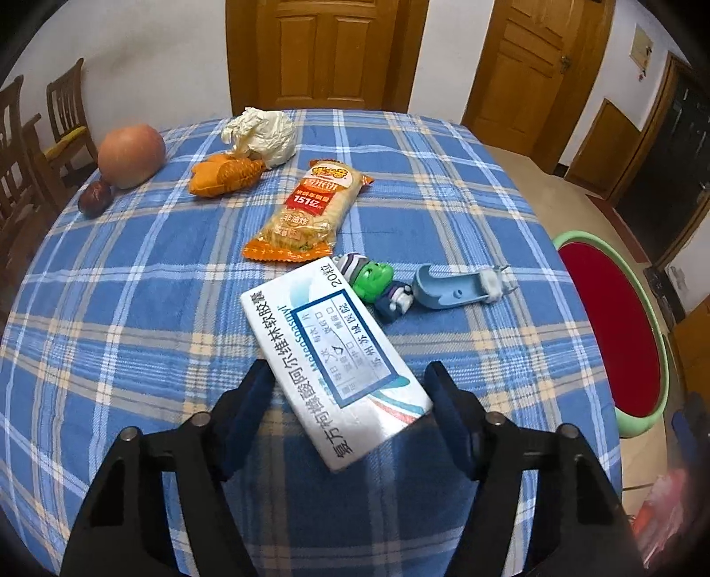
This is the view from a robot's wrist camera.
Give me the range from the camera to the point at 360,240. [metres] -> That's 0.171 metres.
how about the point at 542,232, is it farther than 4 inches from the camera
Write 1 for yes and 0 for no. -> 1
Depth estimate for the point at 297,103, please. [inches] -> I'd estimate 53.4 inches.
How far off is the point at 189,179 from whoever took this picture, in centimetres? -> Looks like 20.2 centimetres.
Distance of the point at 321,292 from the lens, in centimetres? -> The camera is 12.4 centimetres from the point at 321,292.
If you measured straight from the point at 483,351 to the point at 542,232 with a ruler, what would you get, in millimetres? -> Somewhere around 149 millimetres.
